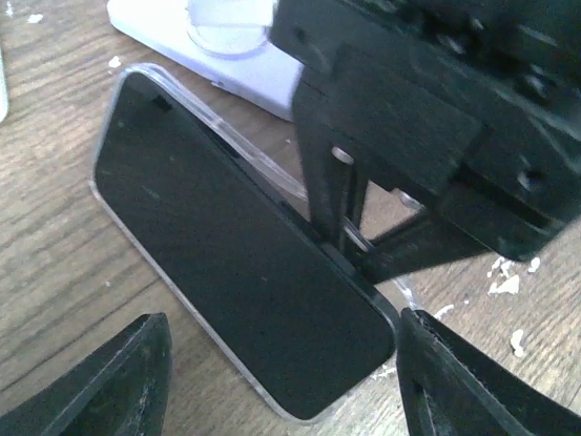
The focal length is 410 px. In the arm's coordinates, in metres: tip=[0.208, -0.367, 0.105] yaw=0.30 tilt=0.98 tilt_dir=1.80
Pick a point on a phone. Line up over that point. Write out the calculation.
Phone: at (306, 330)
Spot straight below the gripper: (263, 376)
Error right in the picture: about 0.013 m
Error up in the picture: about 0.012 m
Picture right, in the arm's axes = (cos(yaw), sin(yaw)) = (cos(0.30), sin(0.30)) = (0.955, 0.296)
Picture up, in the arm's axes = (-sin(yaw), cos(yaw)) = (-0.296, 0.955)
Move = error right * picture right + error up * picture up = 0.013 * (0.955, 0.296) + 0.012 * (-0.296, 0.955) = (0.009, 0.015) m
Target = tip + move = (0.208, -0.367) + (0.009, 0.015) = (0.217, -0.352) m
Length of the move = sqrt(0.009^2 + 0.015^2) = 0.017 m
Lined up already (within 0.02 m)? 0.017 < 0.02, so yes
